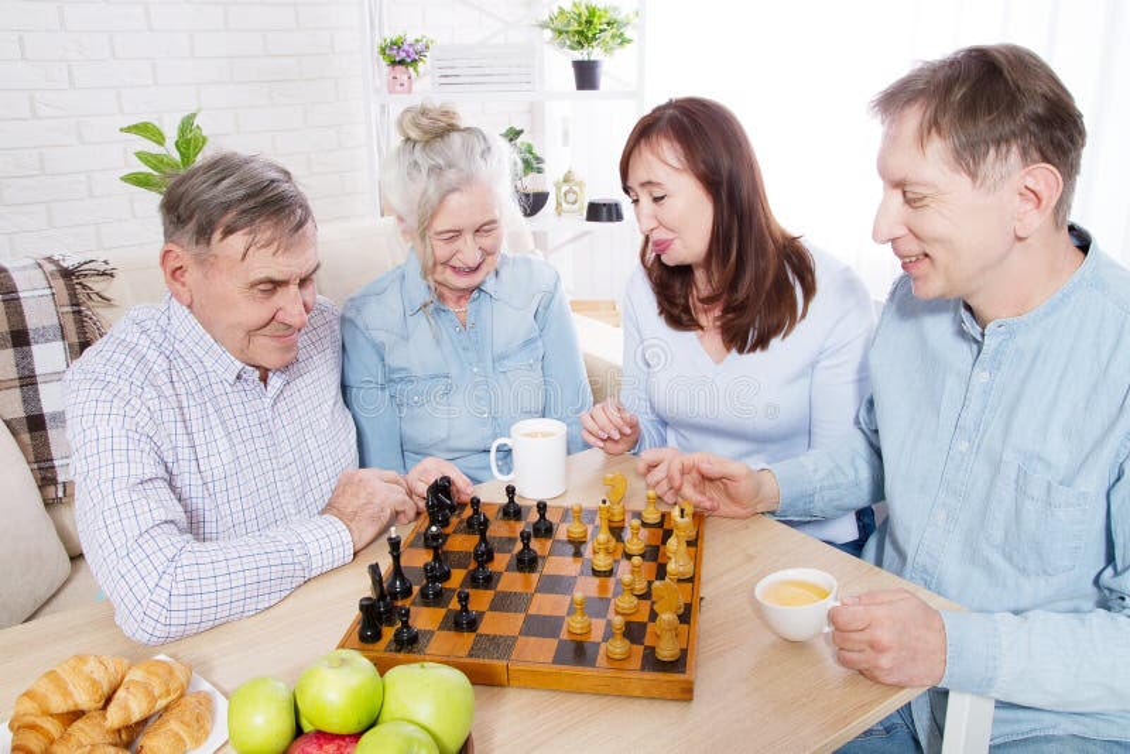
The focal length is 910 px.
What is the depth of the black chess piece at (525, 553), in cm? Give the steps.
Opposite edges: (526, 529), (526, 573)
Actual span ≈ 6.1 cm
Apparent span = 573 - 529 = 44 px
Depth = focal length * actual span / apparent span = 910 * 6.1 / 44 = 126.2 cm
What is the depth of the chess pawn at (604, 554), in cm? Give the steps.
Opposite edges: (605, 534), (601, 576)
Actual span ≈ 5.8 cm
Apparent span = sqrt((605 - 601)^2 + (576 - 534)^2) = 42 px
Depth = focal length * actual span / apparent span = 910 * 5.8 / 42 = 125.7 cm
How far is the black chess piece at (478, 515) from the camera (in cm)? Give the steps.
Opposite edges: (477, 496), (474, 532)
Actual span ≈ 5.4 cm
Apparent span = sqrt((477 - 474)^2 + (532 - 496)^2) = 36 px
Depth = focal length * actual span / apparent span = 910 * 5.4 / 36 = 136.5 cm
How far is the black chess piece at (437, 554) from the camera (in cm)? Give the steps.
Opposite edges: (432, 525), (443, 582)
Actual span ≈ 8.1 cm
Apparent span = sqrt((443 - 432)^2 + (582 - 525)^2) = 58 px
Depth = focal length * actual span / apparent span = 910 * 8.1 / 58 = 127.1 cm
